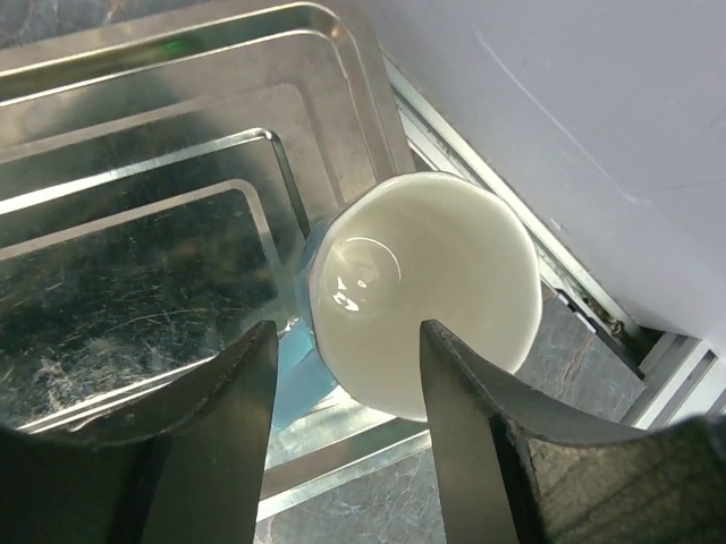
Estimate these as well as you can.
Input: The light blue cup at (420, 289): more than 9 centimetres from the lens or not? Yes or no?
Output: yes
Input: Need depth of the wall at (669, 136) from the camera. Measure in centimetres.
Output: That's 20.7 centimetres.
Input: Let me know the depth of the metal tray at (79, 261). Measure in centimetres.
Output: Looks like 23.9 centimetres.
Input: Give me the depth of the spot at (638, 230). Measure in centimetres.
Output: Close to 27.8 centimetres.
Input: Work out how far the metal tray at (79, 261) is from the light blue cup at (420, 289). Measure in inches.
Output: roughly 6.7 inches
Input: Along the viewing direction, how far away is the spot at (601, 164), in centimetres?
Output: Depth: 25.4 centimetres.
